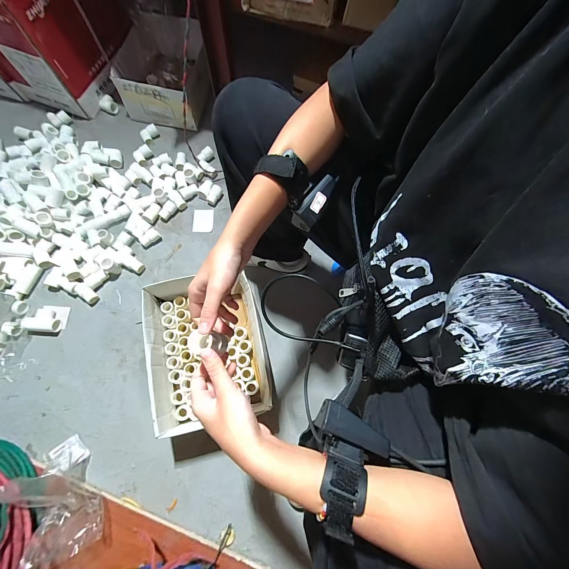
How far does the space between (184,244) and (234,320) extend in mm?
455

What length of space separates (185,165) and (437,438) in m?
0.796

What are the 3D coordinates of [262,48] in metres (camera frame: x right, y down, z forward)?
(-0.046, -0.498, 0.555)

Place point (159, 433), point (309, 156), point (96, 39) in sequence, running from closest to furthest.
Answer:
point (309, 156)
point (159, 433)
point (96, 39)

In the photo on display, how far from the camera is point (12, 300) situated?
0.588 metres

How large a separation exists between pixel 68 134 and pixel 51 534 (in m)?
0.911

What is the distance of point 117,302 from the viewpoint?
2.158ft

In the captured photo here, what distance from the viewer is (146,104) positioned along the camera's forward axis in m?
0.725

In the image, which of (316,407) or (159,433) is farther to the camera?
(316,407)

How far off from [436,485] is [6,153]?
3.665 feet

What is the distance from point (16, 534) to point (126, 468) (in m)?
0.173

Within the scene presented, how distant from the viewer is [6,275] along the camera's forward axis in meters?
0.619

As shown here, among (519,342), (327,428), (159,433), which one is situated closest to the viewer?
(519,342)

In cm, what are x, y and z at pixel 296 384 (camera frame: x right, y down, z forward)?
(3.0, 24.0, 63.3)

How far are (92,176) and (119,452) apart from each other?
2.220 ft

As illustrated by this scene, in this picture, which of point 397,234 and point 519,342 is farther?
point 397,234

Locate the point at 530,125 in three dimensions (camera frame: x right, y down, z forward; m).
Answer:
(0.152, -0.098, 0.162)

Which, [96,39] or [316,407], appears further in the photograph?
[96,39]

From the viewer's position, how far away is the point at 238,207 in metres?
0.294

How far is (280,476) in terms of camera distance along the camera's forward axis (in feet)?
0.708

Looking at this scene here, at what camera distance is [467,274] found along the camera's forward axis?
0.205 meters

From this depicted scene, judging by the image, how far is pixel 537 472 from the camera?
0.581 ft

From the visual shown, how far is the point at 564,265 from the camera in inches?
6.07
